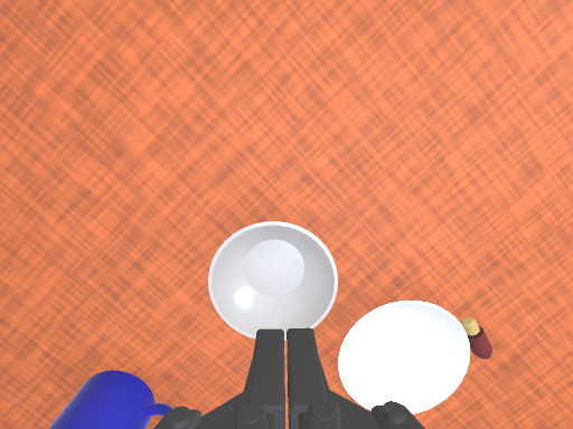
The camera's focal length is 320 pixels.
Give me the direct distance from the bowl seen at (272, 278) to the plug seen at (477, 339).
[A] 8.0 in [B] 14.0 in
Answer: [A] 8.0 in
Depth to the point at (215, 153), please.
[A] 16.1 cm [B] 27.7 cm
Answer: [B] 27.7 cm
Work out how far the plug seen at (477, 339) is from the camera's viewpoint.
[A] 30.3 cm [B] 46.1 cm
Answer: [A] 30.3 cm
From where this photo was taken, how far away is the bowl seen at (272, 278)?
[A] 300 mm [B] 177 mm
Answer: [A] 300 mm
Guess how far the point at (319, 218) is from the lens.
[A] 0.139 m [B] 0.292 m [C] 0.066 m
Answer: [B] 0.292 m
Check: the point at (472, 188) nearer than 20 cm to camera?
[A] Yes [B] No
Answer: [B] No
